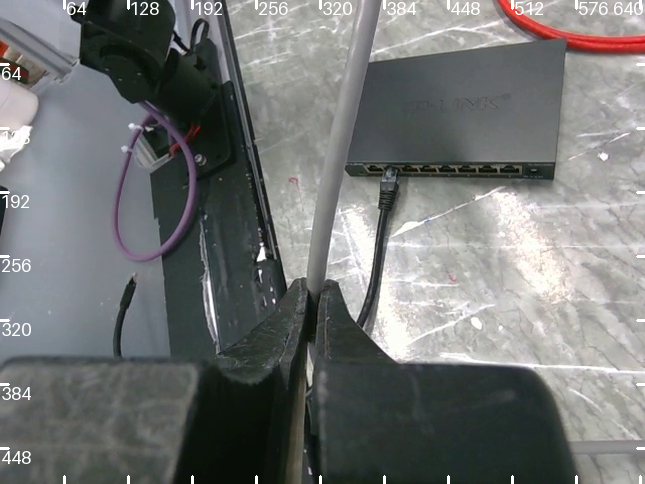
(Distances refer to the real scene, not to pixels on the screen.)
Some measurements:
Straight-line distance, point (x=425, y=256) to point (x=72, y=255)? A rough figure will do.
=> Roughly 17 in.
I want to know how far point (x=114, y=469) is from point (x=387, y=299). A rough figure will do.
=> They're about 11 in apart.
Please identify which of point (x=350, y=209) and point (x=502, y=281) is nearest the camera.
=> It's point (x=502, y=281).
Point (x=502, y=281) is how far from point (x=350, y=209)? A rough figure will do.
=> Around 5 in.
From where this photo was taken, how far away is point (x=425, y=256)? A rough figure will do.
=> 12 in, roughly.
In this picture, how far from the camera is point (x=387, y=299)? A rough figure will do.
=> It's 12 in away.
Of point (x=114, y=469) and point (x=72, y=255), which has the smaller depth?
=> Going with point (x=114, y=469).
